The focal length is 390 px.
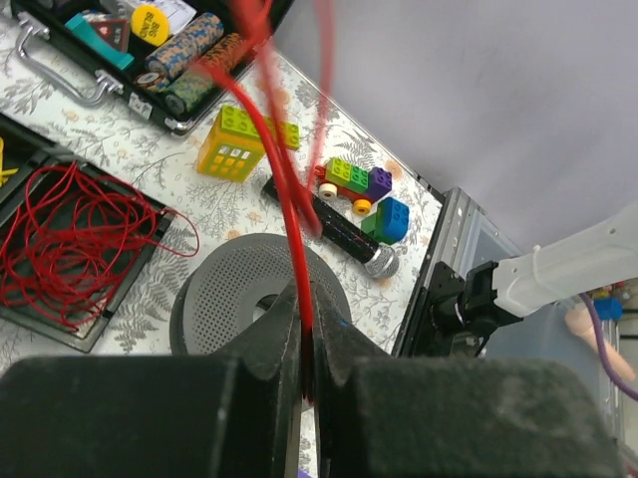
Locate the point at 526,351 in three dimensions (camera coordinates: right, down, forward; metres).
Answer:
(0.411, 0.207, 0.738)

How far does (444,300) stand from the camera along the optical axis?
2.033 feet

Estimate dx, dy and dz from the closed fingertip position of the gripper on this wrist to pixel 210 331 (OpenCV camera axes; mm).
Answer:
(-97, 69, 233)

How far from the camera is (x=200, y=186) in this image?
1.665 feet

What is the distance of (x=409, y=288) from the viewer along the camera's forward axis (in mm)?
636

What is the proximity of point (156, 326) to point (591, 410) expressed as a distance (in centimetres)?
44.2

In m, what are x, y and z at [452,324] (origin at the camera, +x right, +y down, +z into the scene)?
(0.215, 0.124, 0.594)

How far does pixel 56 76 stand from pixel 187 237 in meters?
0.24

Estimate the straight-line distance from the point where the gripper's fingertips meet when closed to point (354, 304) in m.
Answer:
0.43

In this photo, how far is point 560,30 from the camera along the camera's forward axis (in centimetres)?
53.1

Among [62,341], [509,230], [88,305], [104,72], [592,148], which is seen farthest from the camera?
[509,230]

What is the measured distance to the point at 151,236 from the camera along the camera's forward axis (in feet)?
1.24

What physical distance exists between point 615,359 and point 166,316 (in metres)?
0.93

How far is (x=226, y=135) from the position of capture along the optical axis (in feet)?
1.45

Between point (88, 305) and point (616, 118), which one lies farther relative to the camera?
point (616, 118)

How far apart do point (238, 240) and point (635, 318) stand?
110.7cm

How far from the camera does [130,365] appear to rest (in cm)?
3.3

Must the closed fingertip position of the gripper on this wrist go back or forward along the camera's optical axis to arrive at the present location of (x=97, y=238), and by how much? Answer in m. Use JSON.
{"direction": "forward", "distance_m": 0.244}

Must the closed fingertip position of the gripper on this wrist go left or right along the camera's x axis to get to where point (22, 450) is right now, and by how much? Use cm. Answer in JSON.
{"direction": "left", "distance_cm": 2.0}

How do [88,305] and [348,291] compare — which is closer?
[88,305]

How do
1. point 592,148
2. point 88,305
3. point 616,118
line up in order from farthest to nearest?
point 592,148 > point 616,118 > point 88,305

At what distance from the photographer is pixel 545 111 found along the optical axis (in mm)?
618

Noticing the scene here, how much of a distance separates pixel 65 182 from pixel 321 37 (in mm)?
487

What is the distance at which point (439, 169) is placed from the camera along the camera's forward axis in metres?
0.78

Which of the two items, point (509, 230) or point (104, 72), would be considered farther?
point (509, 230)

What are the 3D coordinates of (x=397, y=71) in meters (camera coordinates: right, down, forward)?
(0.146, -0.290, 0.658)

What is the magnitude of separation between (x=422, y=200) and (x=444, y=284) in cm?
16.9
